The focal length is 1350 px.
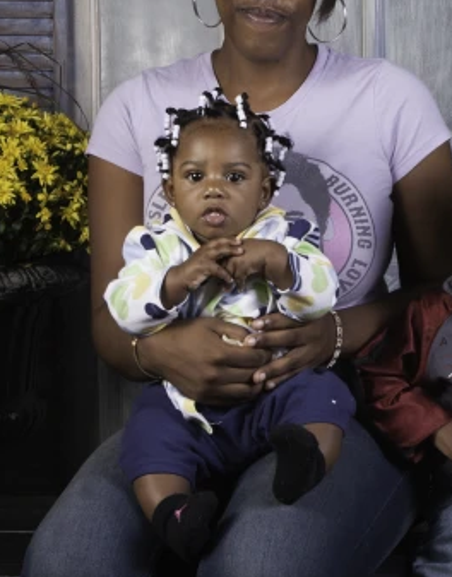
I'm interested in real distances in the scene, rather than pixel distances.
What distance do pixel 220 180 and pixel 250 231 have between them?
0.10 m

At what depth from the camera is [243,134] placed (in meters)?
2.11

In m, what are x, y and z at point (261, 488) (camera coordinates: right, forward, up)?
(0.05, 2.00, -0.29)

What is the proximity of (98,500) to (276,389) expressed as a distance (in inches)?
12.6

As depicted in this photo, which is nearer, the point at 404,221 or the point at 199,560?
the point at 199,560

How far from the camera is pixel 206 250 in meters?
2.03

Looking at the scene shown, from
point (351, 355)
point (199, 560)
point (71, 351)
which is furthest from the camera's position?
point (71, 351)

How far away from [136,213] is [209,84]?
0.27 m

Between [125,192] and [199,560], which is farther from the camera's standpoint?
[125,192]

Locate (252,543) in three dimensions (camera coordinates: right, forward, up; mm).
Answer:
(37, 1874, -352)

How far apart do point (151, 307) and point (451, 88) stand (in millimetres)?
1256

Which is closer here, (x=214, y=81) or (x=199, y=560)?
(x=199, y=560)

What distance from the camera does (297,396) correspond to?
2.08 metres

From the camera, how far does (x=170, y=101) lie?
2446mm

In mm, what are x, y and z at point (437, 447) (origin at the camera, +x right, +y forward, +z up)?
(345, 2195, -260)

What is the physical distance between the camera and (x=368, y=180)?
2.40m

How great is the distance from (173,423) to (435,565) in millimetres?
470

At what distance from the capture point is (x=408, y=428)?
7.14 feet

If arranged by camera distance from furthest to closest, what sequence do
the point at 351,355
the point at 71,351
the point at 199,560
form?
1. the point at 71,351
2. the point at 351,355
3. the point at 199,560

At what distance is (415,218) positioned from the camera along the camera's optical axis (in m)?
2.41

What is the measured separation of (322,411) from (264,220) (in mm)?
324

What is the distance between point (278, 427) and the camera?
1.92 m

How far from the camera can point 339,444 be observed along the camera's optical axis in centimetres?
203
